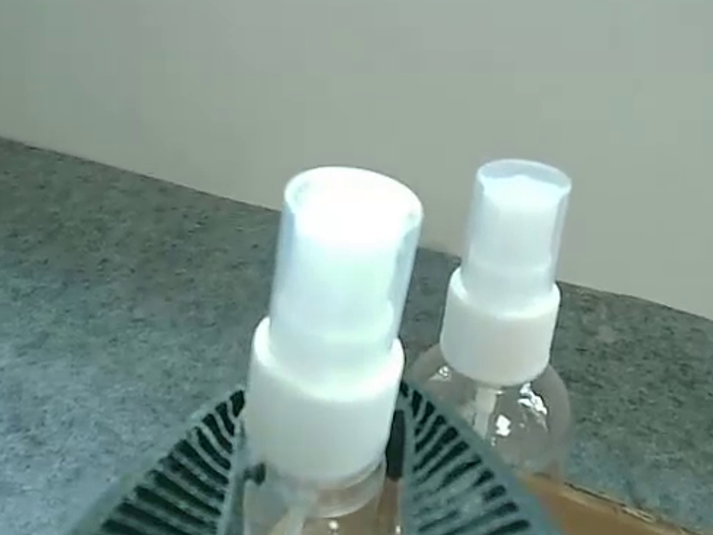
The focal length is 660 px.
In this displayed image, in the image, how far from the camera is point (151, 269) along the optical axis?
341 mm

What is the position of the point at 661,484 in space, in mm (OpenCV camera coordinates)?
(107, 76, 232)

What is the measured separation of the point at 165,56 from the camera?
38.0 centimetres

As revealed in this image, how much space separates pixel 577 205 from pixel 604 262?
0.032m

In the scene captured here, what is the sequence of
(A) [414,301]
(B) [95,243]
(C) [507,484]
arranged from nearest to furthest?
(C) [507,484]
(A) [414,301]
(B) [95,243]

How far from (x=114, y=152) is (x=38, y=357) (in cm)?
19.1

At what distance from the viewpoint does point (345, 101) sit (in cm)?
34.2

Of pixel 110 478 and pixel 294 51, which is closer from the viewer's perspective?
pixel 110 478

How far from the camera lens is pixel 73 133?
0.446m

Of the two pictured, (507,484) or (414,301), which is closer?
(507,484)

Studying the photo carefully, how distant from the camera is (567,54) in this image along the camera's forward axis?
0.282 metres

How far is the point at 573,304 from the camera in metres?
0.319

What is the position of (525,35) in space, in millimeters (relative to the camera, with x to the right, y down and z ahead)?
(74, -101, 286)

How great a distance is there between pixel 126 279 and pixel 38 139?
0.194m

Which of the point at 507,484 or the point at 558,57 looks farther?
the point at 558,57

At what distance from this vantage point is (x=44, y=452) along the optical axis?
0.244 meters

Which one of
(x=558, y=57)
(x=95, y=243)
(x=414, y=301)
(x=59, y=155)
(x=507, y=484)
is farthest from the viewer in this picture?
(x=59, y=155)

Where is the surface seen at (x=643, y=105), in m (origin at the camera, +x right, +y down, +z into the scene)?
(0.122, -0.069, 0.278)

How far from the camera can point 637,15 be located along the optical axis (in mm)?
263

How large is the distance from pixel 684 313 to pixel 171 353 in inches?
9.37

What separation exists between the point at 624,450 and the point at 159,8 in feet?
1.052

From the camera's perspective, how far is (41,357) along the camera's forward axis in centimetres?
28.6

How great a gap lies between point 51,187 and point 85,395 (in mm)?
197
